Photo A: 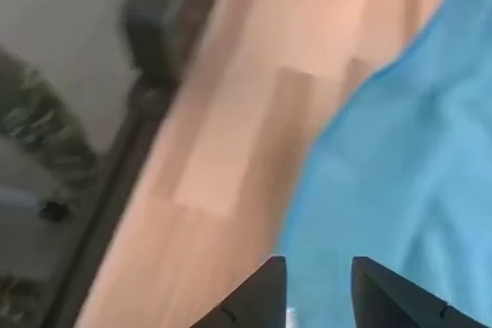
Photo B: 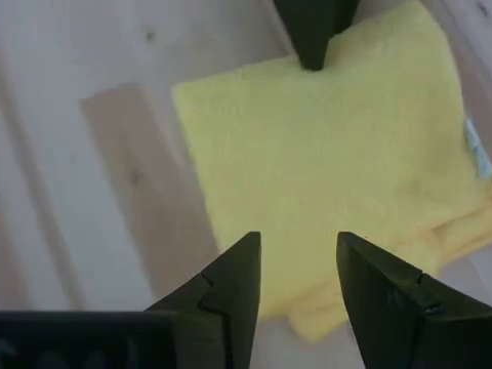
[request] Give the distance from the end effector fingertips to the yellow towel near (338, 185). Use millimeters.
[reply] 91
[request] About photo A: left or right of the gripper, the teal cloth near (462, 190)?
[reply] right
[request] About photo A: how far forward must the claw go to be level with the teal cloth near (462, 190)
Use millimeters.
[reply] 136
